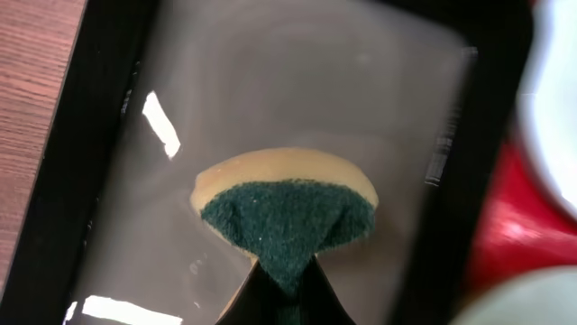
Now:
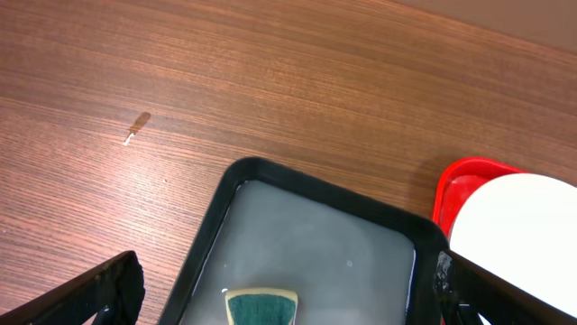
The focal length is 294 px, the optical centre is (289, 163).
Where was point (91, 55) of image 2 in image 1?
out of view
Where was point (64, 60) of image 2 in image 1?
out of view
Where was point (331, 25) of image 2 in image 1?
out of view
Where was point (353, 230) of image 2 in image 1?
[370, 26]
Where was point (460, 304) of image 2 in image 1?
on the gripper
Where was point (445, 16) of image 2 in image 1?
out of view
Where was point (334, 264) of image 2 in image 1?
[339, 80]
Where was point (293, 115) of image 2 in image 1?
out of view
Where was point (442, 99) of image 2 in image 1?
out of view
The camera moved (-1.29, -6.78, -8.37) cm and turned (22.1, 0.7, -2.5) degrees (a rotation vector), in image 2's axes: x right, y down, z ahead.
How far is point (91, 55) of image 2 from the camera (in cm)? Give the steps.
Same point in image 1: out of view, so can't triangulate
Depth by eye ~ 30.6 cm
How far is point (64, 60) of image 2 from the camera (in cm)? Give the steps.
Same point in image 1: out of view, so can't triangulate
Depth by eye ~ 30.1 cm
